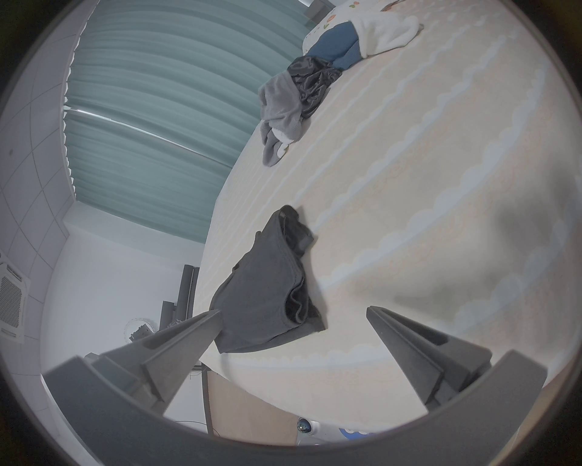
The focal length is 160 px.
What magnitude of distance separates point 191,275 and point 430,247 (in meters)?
2.86

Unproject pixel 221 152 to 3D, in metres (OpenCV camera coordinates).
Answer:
(-0.736, -0.857, 1.469)

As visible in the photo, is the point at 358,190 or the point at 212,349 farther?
the point at 212,349

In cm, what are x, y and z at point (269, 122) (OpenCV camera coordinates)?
(-5.2, -27.4, 34.0)

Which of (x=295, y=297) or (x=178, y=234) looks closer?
(x=295, y=297)

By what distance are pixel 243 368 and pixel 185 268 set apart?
2614 millimetres

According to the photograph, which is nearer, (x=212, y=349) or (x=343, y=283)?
(x=343, y=283)

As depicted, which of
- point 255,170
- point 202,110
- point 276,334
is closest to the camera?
point 276,334

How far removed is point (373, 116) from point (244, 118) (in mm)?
1520

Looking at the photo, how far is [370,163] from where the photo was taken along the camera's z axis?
15.8cm

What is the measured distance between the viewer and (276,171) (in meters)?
0.38

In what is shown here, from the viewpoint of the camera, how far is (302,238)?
0.660 feet

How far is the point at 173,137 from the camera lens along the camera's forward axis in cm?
121.8

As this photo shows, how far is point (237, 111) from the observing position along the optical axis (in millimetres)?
1184

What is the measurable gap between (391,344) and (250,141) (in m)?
1.25

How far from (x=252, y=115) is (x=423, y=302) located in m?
1.69

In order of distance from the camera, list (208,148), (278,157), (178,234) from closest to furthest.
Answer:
1. (278,157)
2. (208,148)
3. (178,234)

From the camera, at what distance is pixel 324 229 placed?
7.50 inches

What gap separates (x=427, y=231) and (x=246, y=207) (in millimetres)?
479

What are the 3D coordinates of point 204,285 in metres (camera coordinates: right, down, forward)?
(-0.471, 0.283, 0.772)

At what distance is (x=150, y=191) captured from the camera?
162.9 centimetres

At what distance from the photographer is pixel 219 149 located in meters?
1.44

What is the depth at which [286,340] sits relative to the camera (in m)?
0.17
